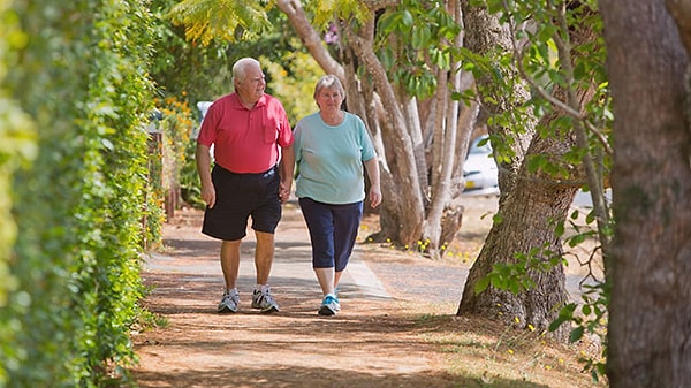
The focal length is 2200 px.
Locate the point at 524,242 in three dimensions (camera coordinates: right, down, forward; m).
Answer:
(1.30, 0.35, 16.03)

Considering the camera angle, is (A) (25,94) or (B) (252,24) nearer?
(A) (25,94)

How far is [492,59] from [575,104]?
10.1 feet

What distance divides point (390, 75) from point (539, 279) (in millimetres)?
13381

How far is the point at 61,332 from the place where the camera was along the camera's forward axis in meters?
8.25

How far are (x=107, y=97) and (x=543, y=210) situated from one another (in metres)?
6.95

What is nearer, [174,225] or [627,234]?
[627,234]

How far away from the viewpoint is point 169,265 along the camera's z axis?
23.4 metres

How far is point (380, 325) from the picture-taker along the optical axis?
53.3 ft

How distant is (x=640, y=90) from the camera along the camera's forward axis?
378 inches

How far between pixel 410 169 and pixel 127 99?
18.1 metres

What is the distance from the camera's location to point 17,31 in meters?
6.23

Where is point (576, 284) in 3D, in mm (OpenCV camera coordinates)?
(2824, 1113, 26953)

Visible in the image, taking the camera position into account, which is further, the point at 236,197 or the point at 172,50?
the point at 172,50

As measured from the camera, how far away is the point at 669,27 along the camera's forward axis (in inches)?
376

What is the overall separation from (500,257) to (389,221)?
13645 mm

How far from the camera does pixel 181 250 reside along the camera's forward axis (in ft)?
87.8

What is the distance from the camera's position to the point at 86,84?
891 cm

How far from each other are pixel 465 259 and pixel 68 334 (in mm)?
21844

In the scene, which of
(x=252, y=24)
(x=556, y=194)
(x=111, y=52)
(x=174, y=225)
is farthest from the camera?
(x=174, y=225)

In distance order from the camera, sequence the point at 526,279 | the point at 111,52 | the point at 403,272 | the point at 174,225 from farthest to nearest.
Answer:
the point at 174,225
the point at 403,272
the point at 526,279
the point at 111,52

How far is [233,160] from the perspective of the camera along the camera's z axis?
1656cm

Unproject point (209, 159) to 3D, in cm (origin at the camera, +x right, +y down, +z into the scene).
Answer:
(-100, -25, 1616)
